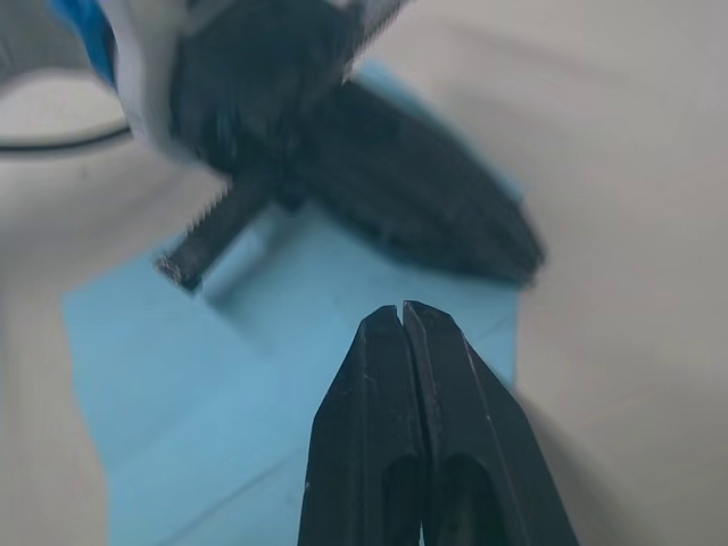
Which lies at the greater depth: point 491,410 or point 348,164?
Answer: point 348,164
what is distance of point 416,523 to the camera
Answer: 6.0 centimeters
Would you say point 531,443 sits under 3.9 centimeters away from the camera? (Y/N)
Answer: N
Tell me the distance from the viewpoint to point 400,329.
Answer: 7.7 centimeters
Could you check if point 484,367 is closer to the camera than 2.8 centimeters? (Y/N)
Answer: N
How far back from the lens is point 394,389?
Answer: 6.7 centimeters
